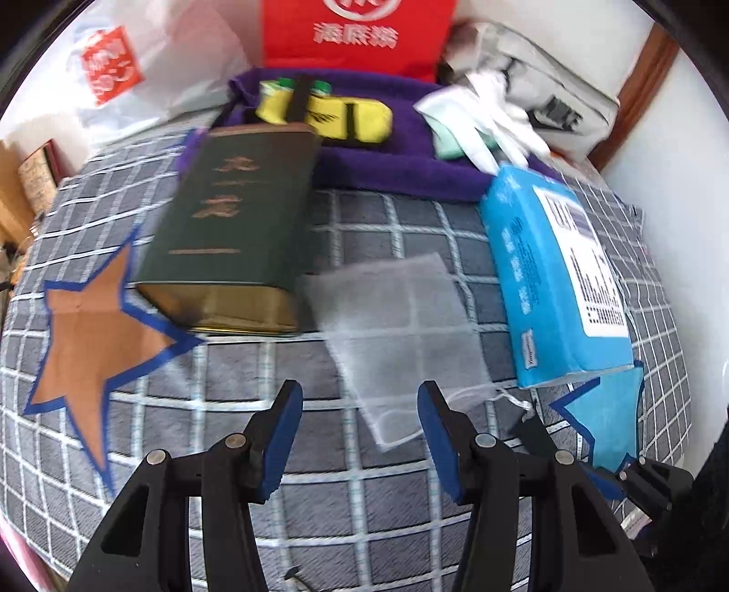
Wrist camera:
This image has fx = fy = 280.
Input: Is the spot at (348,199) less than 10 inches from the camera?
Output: Yes
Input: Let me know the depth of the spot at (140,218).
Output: 6.7 inches
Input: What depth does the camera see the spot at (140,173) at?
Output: 7.5 inches
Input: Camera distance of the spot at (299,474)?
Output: 5.0 inches
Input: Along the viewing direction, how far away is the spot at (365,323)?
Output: 6.4 inches
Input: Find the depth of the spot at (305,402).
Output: 5.6 inches
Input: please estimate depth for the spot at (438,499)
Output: 5.1 inches
